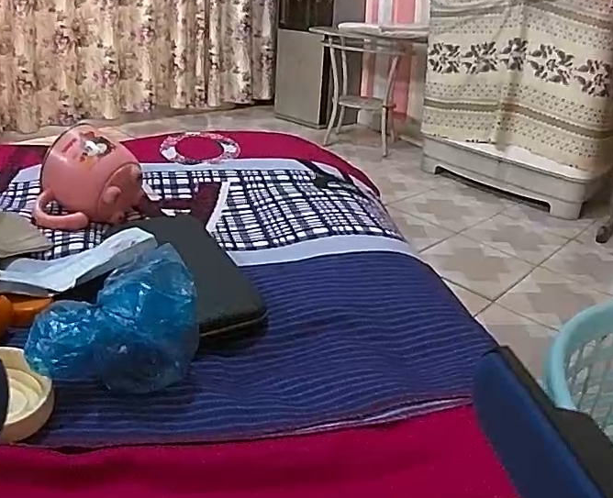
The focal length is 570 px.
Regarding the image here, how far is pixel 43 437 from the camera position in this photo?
24.7 centimetres

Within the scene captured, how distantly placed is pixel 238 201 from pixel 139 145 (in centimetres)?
15.5

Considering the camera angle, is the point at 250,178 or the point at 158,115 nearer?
the point at 250,178

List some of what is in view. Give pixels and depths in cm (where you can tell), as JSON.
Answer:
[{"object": "crumpled blue plastic bag", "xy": [126, 317], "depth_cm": 26.7}, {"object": "cream round lid", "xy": [16, 389]}, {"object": "black case", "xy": [213, 285], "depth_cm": 36.3}]

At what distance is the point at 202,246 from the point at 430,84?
195.6cm

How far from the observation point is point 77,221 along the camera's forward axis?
1.435 feet

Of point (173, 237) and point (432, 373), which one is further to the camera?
point (173, 237)

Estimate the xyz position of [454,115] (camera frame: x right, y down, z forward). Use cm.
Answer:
(58.6, -50.7, 211.1)

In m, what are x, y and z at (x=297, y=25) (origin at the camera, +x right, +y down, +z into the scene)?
(-0.029, -1.180, 2.834)

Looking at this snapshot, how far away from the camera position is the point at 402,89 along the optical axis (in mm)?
2663

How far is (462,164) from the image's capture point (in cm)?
215.4

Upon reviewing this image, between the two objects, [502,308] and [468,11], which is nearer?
[502,308]

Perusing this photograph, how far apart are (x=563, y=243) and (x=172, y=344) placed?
5.645 ft

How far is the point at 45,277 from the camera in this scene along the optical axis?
1.221ft

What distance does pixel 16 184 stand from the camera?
1.646ft

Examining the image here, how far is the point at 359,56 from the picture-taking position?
2.727 metres

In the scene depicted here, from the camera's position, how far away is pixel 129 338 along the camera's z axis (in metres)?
0.265

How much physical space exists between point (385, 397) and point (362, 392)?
13 millimetres
